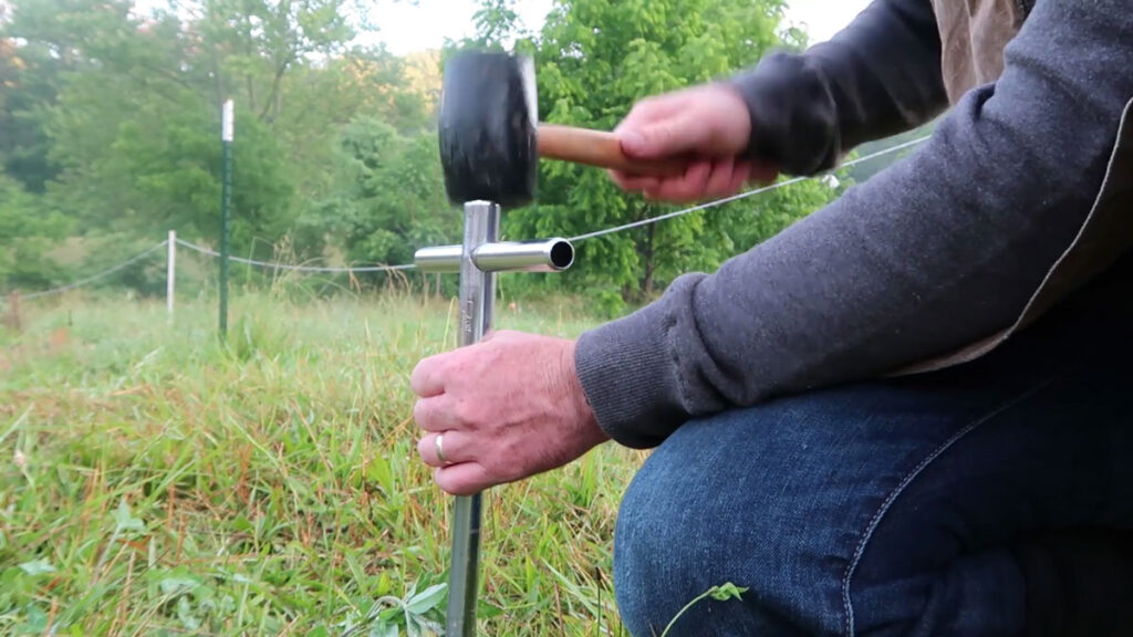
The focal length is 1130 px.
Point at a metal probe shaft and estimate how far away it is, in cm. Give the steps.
Location: (469, 334)
Opposite edges: (459, 634), (479, 201)
Apparent size = √((479 - 459)² + (634 - 201)²) = 433 px
Physical size ≈ 28.0 cm
Distance from the camera = focal length × physical size / apparent size = 1130 × 28.0 / 433 = 73.1 cm
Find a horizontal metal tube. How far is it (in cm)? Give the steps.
Location: (501, 257)
Opposite edges: (414, 260), (573, 254)
Apparent size = √((573 - 414)² + (260 - 254)²) = 159 px
Physical size ≈ 9.6 cm
Distance from the camera = focal length × physical size / apparent size = 1130 × 9.6 / 159 = 68.2 cm
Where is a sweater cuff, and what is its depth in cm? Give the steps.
Location: (635, 372)
Opposite edges: (622, 445), (676, 279)
Apparent size = √((676 - 622)² + (445 - 279)²) = 175 px
Physical size ≈ 10.0 cm
Distance from the camera = focal length × physical size / apparent size = 1130 × 10.0 / 175 = 64.6 cm
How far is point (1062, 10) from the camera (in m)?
0.536
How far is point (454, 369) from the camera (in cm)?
67.6
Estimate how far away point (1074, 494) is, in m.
0.652
